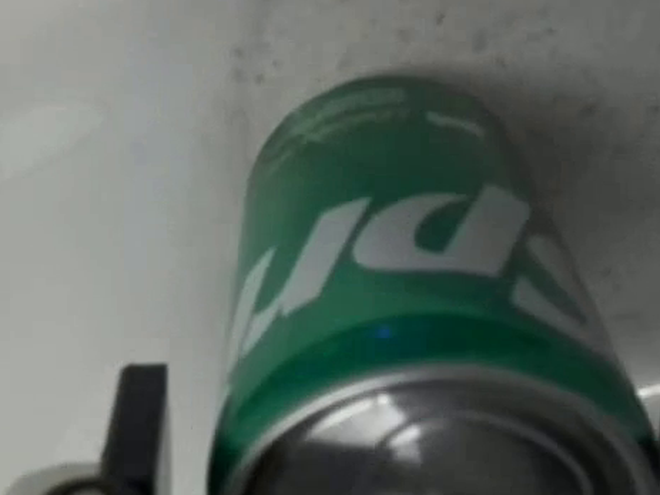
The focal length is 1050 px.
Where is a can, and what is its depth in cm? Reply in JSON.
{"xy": [434, 477], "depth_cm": 13.6}
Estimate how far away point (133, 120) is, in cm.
20.2
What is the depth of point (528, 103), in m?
0.209
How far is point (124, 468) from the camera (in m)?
0.129
